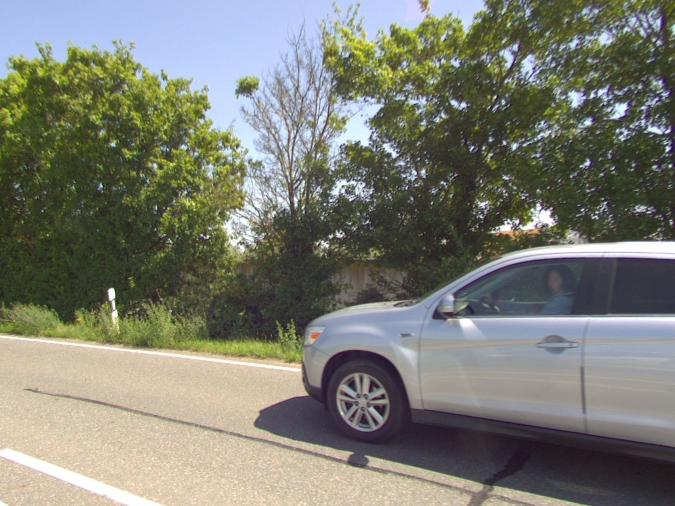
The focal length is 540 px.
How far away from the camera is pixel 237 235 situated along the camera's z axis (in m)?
11.5

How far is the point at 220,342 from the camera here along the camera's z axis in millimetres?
9421

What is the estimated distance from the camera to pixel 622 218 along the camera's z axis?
809 cm

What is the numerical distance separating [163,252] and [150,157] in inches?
102

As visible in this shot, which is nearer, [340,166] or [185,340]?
[185,340]

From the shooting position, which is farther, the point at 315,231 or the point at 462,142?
the point at 315,231

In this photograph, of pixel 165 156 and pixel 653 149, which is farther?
pixel 165 156

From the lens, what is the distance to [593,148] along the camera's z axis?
325 inches

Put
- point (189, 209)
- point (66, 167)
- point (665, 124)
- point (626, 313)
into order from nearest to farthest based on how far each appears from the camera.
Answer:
point (626, 313)
point (665, 124)
point (189, 209)
point (66, 167)

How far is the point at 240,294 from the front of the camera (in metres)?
10.9

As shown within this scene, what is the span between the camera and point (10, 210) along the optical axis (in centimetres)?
1553

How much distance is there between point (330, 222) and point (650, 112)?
510cm

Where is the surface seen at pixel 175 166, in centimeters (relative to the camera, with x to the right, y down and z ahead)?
(-384, -199, 1234)

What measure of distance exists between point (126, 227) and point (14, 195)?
7363mm

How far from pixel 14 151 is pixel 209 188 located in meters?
5.42

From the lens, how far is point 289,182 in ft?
36.5

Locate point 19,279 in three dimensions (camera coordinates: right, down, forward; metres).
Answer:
(-9.24, 0.74, 14.57)

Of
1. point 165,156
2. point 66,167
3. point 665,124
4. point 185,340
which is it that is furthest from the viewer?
point 66,167

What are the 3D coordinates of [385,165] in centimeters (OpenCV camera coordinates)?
(86, -158, 1019)

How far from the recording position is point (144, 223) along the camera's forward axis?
1241 centimetres

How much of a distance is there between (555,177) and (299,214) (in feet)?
15.1

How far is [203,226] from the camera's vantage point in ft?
41.0

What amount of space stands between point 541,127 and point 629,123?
1.13 m
